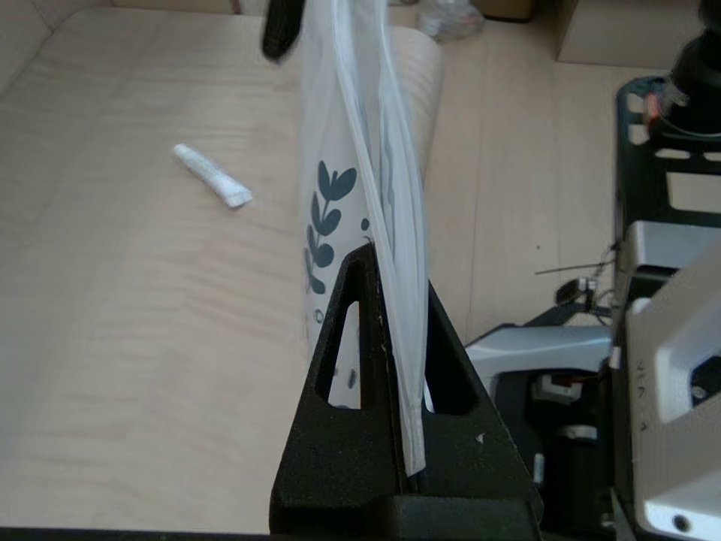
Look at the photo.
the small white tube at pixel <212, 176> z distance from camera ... 33.8 cm
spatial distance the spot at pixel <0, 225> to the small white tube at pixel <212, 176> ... 15.5 cm
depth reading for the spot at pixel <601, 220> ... 126.2 cm
